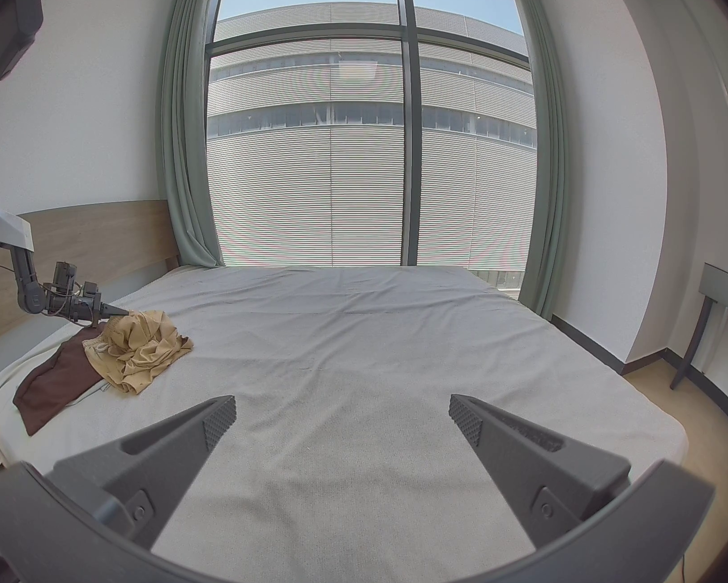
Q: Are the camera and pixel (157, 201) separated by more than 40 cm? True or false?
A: true
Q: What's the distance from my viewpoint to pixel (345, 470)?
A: 30.0 cm
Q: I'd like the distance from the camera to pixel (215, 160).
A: 121.9 cm
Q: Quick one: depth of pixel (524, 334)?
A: 68.0 cm
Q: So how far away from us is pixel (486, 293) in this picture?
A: 103.9 cm
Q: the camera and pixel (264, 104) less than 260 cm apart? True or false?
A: true
